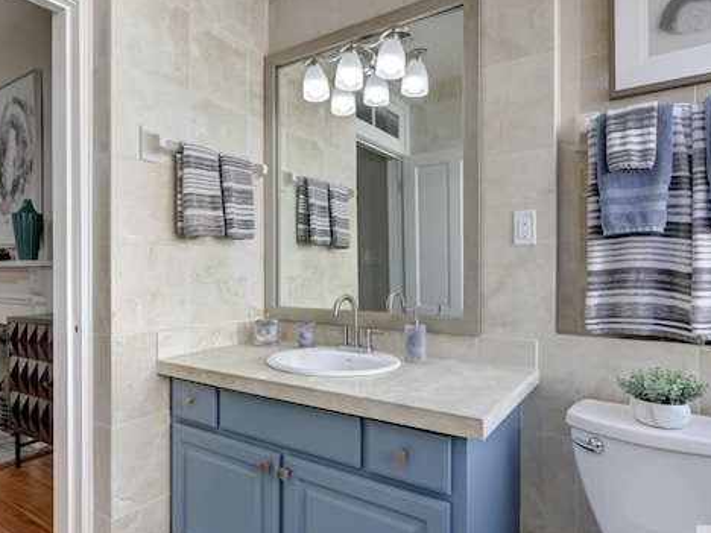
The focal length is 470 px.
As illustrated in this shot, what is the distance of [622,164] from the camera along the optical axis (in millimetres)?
1355

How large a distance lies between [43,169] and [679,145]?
3.29 meters

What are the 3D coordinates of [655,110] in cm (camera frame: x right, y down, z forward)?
(86, -45, 133)

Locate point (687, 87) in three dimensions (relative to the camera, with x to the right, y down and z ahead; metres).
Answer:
(0.99, -0.53, 1.39)

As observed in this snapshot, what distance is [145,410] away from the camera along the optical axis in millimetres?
1684

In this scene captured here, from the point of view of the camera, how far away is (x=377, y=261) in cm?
189

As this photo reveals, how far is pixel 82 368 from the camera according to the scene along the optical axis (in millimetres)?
1634

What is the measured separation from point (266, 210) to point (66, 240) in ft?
2.68

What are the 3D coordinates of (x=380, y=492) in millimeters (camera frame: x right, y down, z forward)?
(66, 590, 1228)

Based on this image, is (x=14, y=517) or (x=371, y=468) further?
(x=14, y=517)

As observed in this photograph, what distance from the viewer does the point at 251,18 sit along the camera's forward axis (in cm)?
215

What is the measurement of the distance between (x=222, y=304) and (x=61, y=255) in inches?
23.5

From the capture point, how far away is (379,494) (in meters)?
1.23

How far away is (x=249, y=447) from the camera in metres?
1.51

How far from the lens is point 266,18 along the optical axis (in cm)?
223

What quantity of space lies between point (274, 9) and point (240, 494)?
2.05m

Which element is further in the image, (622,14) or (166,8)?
(166,8)

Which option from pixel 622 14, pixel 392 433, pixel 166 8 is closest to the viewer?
pixel 392 433

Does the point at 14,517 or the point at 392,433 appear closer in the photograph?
the point at 392,433

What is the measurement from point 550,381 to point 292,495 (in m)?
0.89

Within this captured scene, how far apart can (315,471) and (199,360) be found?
62cm

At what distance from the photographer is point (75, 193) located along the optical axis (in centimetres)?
163

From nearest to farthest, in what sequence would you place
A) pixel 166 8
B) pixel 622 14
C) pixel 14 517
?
pixel 622 14, pixel 166 8, pixel 14 517
